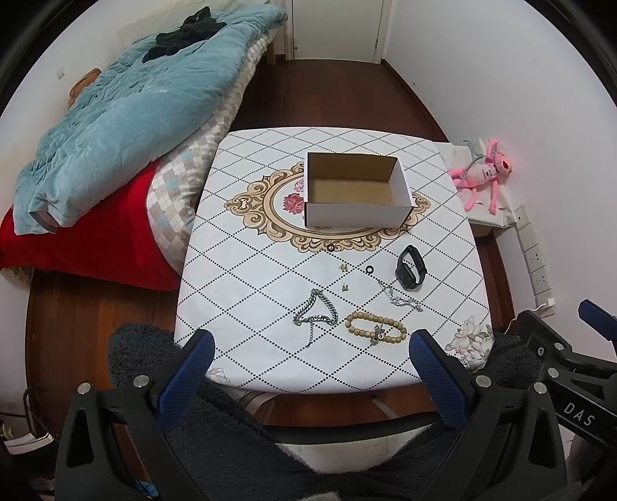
Between the open white cardboard box near <357, 189> and the small table near <270, 308>, the nearer to the camera turns out to be the small table.
Between the spot at pixel <154, 347> and the black smartwatch near <411, 267>, the nearer to the camera turns out to be the spot at pixel <154, 347>.
Between the spot at pixel <448, 145> and the spot at pixel <369, 415>, the nearer to the camera turns out to be the spot at pixel <369, 415>.
Between the spot at pixel <326, 342> and the spot at pixel <232, 182>, the nearer to the camera turns out to be the spot at pixel <326, 342>.
From the viewpoint of this photo, the spot at pixel <224, 143> is 19.8 inches away.
The spot at pixel <180, 265> has a depth from the camera of 19.3 inches.
